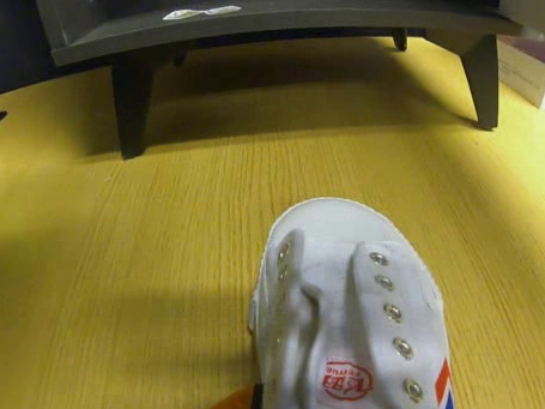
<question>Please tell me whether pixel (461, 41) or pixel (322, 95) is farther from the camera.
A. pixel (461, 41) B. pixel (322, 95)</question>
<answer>B. pixel (322, 95)</answer>
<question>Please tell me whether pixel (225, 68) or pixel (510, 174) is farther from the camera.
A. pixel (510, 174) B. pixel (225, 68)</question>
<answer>B. pixel (225, 68)</answer>
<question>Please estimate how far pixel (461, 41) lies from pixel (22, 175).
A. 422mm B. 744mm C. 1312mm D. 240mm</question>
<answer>A. 422mm</answer>
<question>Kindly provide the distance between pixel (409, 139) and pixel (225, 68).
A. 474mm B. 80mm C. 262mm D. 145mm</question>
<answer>C. 262mm</answer>
